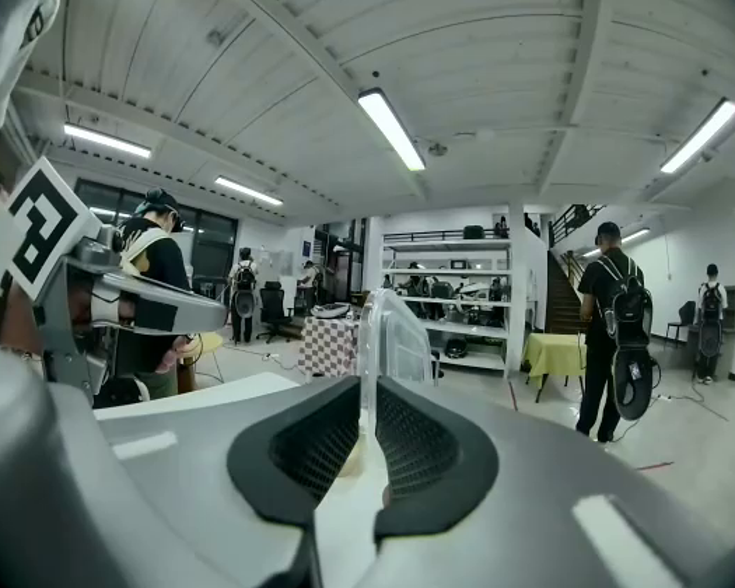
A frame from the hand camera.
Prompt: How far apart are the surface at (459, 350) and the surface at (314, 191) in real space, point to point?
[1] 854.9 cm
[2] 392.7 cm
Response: [2]

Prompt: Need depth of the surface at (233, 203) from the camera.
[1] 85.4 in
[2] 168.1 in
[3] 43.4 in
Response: [2]

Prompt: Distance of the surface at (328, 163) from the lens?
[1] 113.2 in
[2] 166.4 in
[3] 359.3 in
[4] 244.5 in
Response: [1]

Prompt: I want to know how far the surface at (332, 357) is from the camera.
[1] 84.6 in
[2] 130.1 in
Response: [1]

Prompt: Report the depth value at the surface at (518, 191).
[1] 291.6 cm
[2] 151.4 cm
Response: [1]

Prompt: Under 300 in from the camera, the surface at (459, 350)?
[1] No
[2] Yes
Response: [2]

